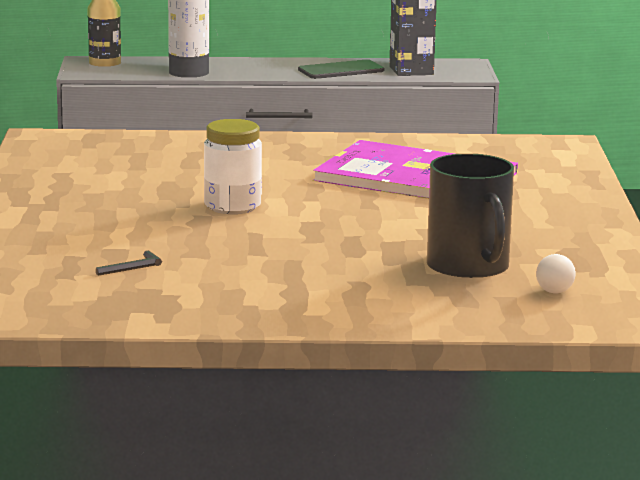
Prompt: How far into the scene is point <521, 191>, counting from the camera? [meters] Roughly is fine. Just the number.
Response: 2.3

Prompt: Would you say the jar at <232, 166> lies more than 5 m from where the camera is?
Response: no

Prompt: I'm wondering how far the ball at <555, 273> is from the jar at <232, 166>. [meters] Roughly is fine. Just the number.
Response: 0.4

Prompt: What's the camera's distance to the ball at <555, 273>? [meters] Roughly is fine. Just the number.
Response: 2.0

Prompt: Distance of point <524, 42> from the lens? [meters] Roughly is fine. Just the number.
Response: 4.6

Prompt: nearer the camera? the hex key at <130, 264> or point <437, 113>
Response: hex key at <130, 264>

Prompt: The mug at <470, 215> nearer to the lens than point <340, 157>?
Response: yes

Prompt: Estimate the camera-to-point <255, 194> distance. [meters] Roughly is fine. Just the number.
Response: 2.2

